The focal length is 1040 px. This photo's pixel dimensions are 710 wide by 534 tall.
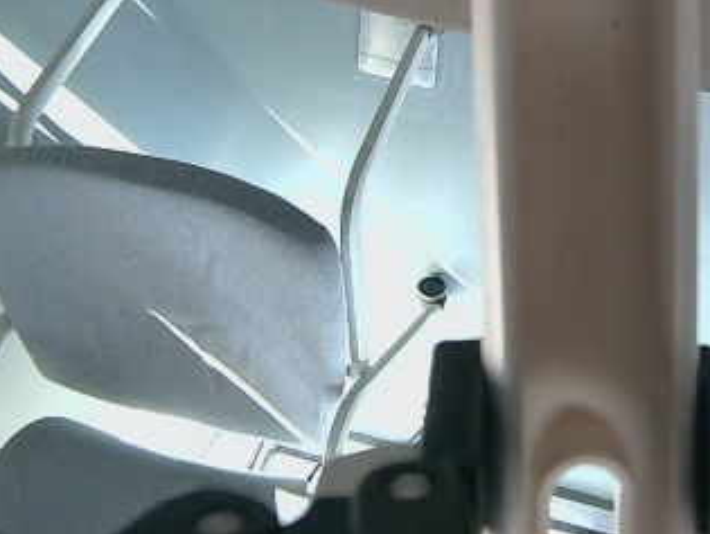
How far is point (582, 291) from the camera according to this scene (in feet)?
0.451

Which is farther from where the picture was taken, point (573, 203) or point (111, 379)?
point (111, 379)

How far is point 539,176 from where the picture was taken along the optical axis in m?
0.136

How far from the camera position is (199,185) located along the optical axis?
1.413 meters

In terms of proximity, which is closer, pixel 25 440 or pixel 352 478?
pixel 352 478

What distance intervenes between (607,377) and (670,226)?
22mm

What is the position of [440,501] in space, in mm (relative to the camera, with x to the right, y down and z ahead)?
(9, 24, 108)

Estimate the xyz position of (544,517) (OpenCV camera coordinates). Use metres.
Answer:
(0.026, 0.034, 0.145)

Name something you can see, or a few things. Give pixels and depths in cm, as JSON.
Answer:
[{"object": "pale dustpan", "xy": [589, 203], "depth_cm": 13.5}]

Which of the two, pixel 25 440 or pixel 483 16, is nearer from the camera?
pixel 483 16

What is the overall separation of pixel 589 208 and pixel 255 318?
1.431 m

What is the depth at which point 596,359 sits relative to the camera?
0.454ft

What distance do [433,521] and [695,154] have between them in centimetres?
6.3

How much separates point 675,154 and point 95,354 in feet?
5.589

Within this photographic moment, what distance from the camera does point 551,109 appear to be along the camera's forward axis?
0.441 ft

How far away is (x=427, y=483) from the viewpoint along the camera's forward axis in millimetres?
111

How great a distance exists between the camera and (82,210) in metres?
1.494

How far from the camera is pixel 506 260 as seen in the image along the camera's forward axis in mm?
140
